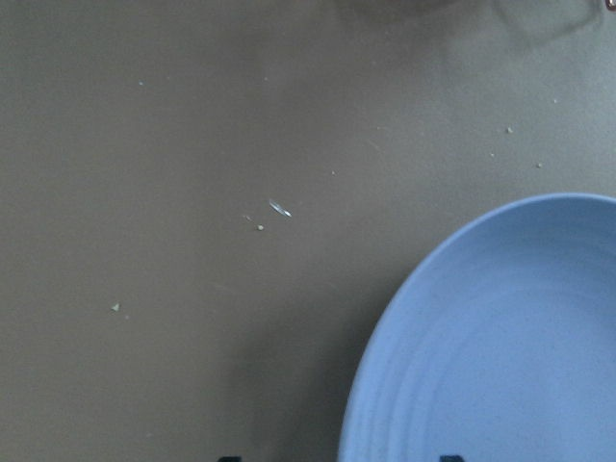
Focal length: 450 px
Prompt: Relative to the camera, is the point at <54, 374> nearer than the point at <437, 200>?
(1) No (2) Yes
Response: 2

Prompt: how far apart the point at <270, 128> and the point at <471, 148>
(1) 99 mm (2) 21 mm (3) 46 mm (4) 10 mm
Response: 1

Prompt: From where this photo was taken, how far away is the point at <270, 128>?
(1) 335 mm (2) 194 mm (3) 997 mm (4) 578 mm
Response: 2

Prompt: Of the two, the point at <471, 148> and the point at <192, 364>, which is closest to the camera?
(1) the point at <471, 148> (2) the point at <192, 364>
Response: 2

Prompt: Estimate the camera's range to the point at <577, 159>.
(1) 113 mm (2) 234 mm
Response: 2

Prompt: Is the gap between the camera and the point at <124, 344> smaller than 300 mm?
(1) Yes (2) No
Response: 1

Prompt: Measure how far the point at <577, 159> and the point at <192, 364> are from each other.
(1) 326 mm (2) 494 mm (3) 215 mm
Response: 3

